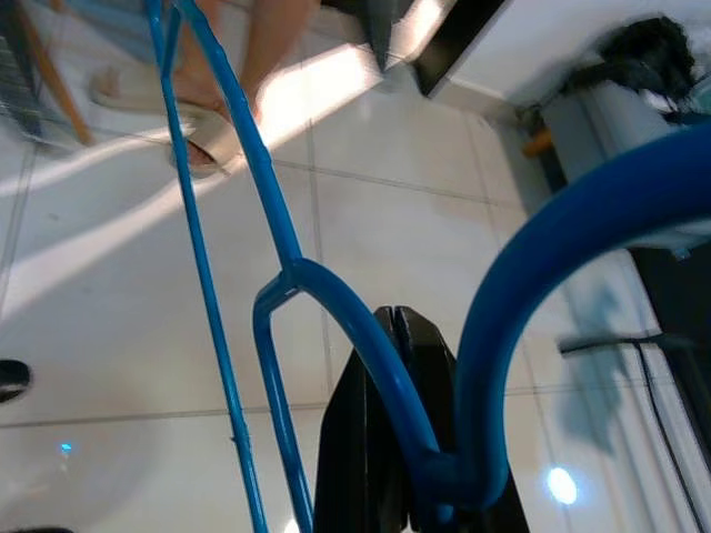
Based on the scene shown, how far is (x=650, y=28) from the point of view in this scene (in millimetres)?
1098

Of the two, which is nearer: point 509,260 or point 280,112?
point 509,260

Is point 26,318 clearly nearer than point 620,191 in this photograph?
No

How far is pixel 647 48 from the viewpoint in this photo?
43.48 inches

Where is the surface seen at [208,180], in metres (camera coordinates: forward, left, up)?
(0.925, 0.302, 0.160)

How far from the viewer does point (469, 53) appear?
3.889 ft

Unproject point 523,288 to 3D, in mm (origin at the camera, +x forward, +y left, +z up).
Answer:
(67, -25, -4)

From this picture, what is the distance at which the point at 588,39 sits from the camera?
116.8 cm

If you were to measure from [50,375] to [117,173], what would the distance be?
378 millimetres

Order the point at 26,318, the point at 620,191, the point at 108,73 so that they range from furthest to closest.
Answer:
the point at 108,73
the point at 26,318
the point at 620,191

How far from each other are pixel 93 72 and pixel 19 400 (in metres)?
0.638

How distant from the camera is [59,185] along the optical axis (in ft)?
2.611

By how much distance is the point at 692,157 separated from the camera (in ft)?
0.214

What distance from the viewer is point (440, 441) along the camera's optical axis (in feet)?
0.227

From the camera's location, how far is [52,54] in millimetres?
883

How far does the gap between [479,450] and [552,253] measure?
0.030 m

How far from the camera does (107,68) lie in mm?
930

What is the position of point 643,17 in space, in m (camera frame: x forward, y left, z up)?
(1.115, -0.712, 0.595)

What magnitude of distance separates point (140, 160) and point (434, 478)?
3.109 feet

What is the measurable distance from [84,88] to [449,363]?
3.432ft

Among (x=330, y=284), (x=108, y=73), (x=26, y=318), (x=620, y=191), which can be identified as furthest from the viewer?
(x=108, y=73)

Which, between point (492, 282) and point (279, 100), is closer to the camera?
point (492, 282)
